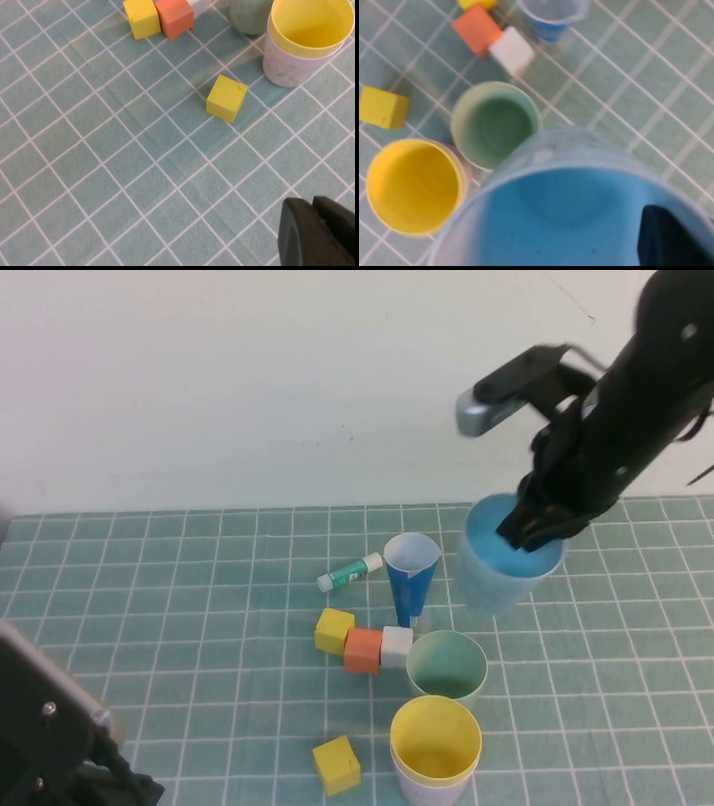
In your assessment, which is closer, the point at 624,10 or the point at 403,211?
the point at 403,211

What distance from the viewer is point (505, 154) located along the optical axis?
1.219 feet

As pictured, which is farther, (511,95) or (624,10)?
(624,10)

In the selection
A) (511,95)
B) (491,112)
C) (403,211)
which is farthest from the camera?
(491,112)

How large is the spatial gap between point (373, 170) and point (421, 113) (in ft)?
0.372

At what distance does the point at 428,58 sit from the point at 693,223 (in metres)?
0.338

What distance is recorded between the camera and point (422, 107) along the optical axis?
14.77 inches

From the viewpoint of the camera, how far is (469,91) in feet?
0.993

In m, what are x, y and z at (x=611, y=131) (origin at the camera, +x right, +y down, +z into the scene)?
(0.088, -0.006, 0.375)

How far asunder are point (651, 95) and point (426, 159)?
0.255 meters

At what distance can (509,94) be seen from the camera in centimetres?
34.0

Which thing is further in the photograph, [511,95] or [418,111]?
[418,111]

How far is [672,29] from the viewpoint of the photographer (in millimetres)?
373

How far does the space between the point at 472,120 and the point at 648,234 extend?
0.266 meters

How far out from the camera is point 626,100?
0.374m

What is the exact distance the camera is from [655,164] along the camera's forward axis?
37.6 cm

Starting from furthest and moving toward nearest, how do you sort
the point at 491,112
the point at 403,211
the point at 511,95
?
the point at 491,112 > the point at 511,95 > the point at 403,211

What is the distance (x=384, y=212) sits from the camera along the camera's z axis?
0.282m

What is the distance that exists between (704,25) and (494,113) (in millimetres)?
251

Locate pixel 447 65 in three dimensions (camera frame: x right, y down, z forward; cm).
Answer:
(-9.4, -8.0, 37.4)

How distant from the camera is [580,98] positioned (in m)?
0.374

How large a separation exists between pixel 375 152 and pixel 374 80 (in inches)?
3.13

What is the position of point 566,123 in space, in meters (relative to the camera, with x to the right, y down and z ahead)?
(0.038, -0.015, 0.373)
